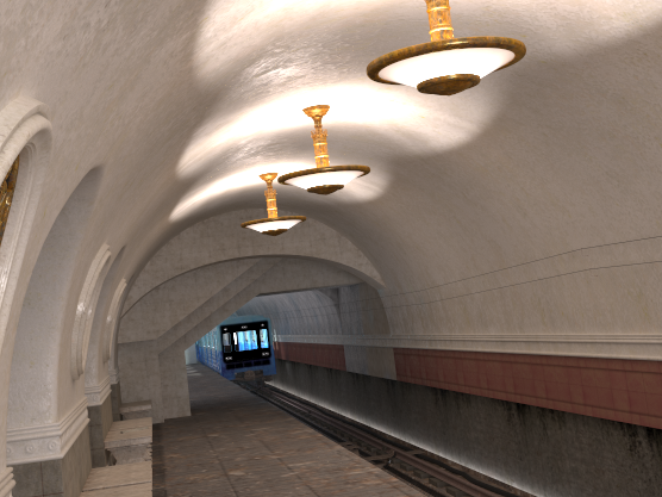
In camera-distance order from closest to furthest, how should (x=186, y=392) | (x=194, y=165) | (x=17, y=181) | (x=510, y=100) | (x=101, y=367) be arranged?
(x=17, y=181), (x=510, y=100), (x=194, y=165), (x=101, y=367), (x=186, y=392)

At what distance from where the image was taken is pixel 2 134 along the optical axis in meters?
3.23

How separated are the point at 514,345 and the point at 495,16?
7.27 meters

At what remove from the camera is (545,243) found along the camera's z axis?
1239 centimetres

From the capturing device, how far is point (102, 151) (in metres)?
6.25

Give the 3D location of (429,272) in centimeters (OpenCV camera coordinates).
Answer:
(163, 39, 1765)

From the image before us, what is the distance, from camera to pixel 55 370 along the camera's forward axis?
308 inches

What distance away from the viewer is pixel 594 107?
909cm

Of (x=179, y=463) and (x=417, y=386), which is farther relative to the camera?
(x=417, y=386)

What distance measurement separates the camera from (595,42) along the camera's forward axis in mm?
7983

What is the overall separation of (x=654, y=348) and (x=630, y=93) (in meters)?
3.11

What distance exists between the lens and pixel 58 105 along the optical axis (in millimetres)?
4250

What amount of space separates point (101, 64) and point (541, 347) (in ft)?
32.4

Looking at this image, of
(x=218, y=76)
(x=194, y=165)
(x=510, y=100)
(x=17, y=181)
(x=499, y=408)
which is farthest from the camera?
(x=499, y=408)

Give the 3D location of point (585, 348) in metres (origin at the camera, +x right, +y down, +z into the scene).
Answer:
(2.90, 1.13, 12.19)

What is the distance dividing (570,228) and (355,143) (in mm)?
3258

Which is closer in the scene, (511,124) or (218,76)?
(218,76)

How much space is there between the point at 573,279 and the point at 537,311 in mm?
1461

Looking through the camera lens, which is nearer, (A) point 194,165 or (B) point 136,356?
(A) point 194,165

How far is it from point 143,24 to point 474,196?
8919 mm

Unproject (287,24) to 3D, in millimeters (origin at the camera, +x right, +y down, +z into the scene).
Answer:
(-312, -1607, 7491)

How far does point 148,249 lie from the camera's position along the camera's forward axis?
17506mm

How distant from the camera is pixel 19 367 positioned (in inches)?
306
